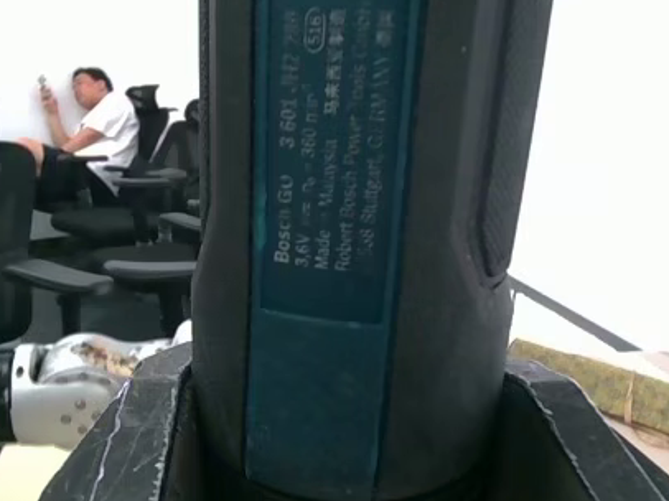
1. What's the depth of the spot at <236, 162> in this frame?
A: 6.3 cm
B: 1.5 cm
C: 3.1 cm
A
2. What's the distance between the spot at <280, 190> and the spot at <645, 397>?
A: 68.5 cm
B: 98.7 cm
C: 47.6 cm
A
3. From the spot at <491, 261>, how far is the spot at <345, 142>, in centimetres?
1.9 cm
